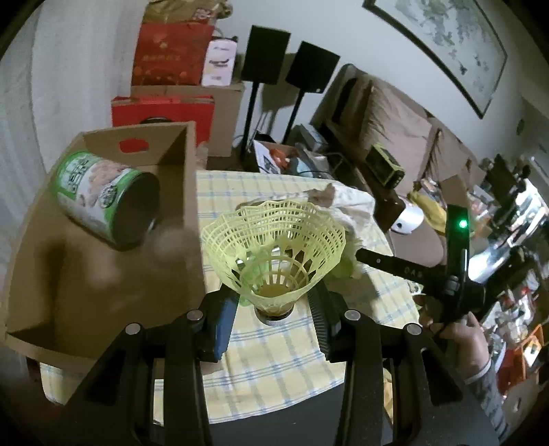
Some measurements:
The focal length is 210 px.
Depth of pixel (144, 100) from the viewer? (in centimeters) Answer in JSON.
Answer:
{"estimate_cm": 43.8}
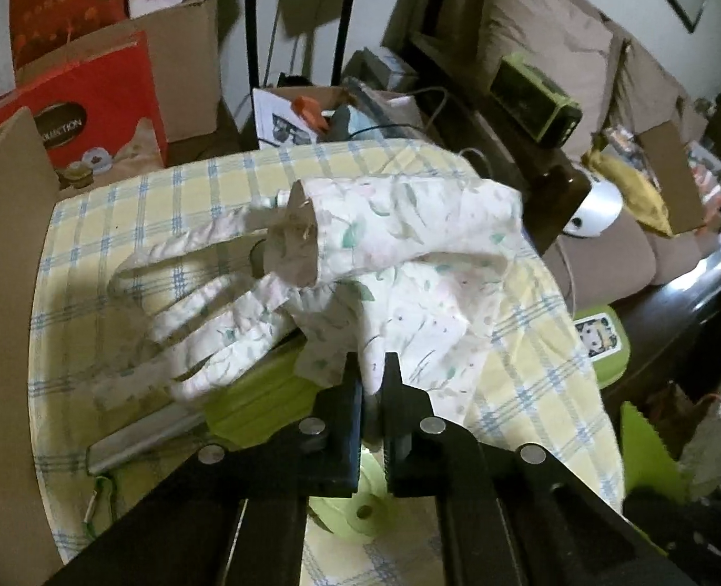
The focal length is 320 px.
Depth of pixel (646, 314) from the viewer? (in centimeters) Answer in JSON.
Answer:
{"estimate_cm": 110.9}
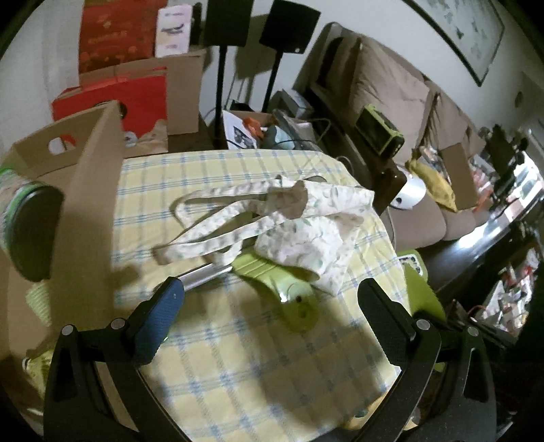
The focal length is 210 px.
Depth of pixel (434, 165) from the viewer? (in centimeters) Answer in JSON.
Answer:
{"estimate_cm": 80.2}
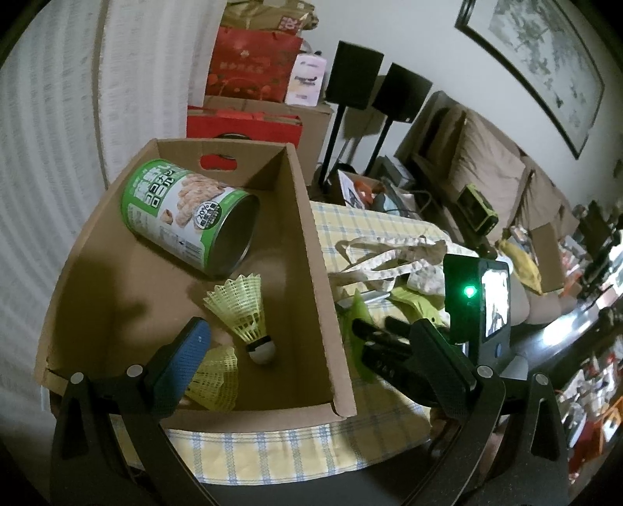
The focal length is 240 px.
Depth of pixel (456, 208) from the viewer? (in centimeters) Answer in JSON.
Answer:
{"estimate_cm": 66.2}
